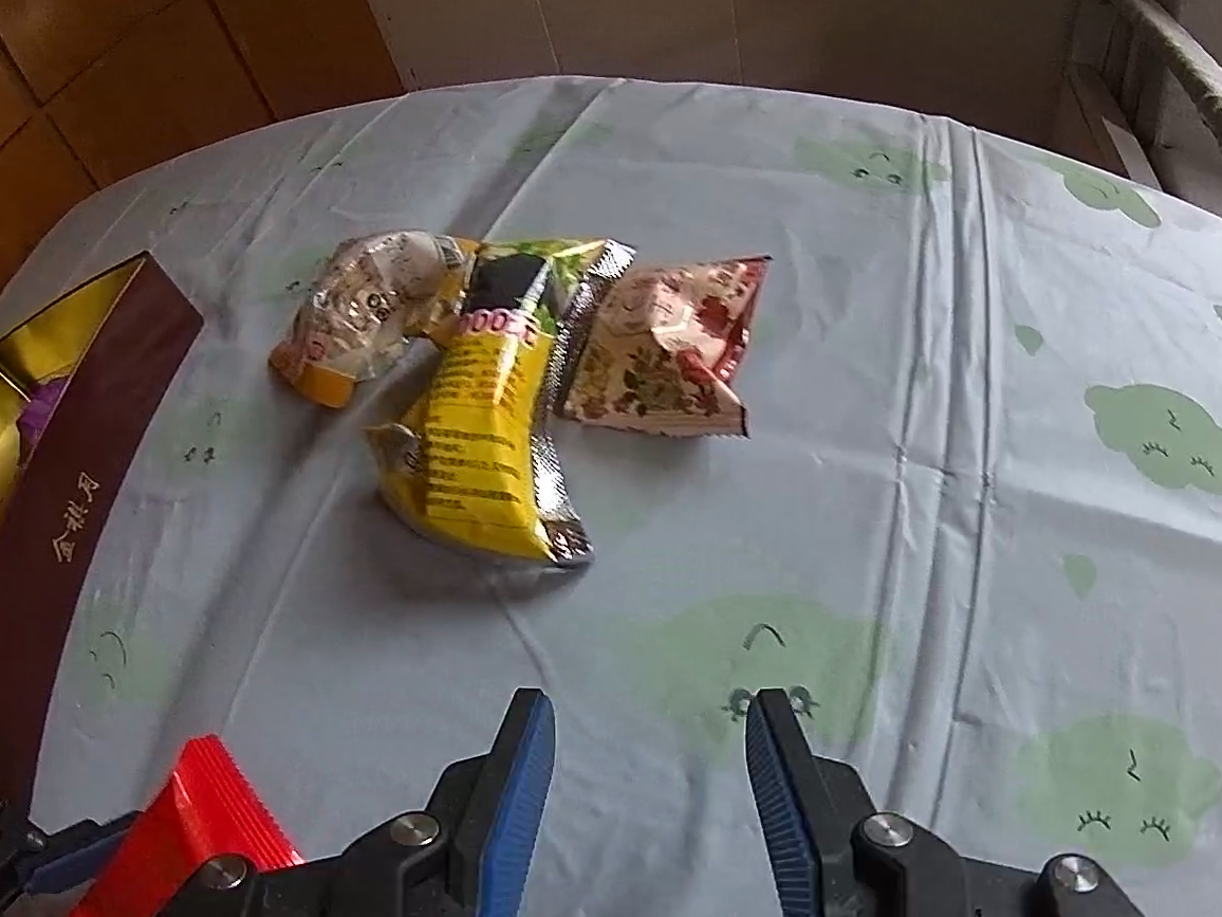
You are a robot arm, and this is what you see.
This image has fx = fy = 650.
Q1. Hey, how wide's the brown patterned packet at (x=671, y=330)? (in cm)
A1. ~4.7 cm

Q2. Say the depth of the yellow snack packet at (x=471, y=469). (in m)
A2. ~0.159 m

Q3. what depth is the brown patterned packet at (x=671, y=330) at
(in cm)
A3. ~17.8 cm

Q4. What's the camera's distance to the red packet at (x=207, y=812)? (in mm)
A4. ~141 mm

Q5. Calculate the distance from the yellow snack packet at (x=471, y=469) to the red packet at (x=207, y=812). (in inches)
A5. ~5.0 in

